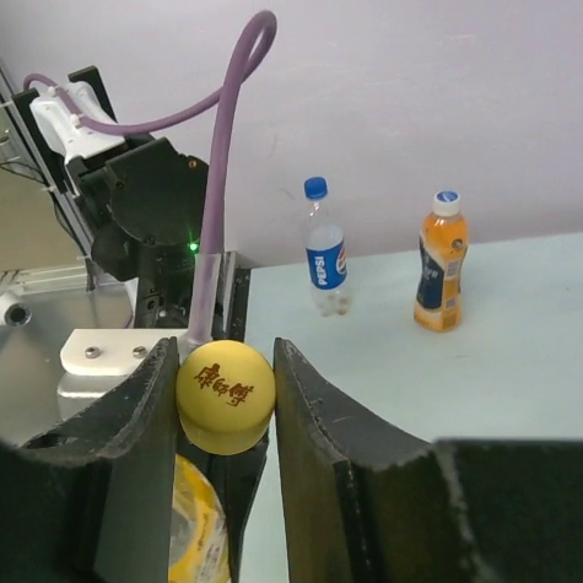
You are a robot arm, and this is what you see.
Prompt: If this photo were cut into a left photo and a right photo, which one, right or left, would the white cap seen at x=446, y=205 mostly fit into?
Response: Right

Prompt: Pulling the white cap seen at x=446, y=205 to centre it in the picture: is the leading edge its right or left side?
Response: Left

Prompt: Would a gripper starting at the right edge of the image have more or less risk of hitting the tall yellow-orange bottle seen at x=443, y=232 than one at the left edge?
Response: More

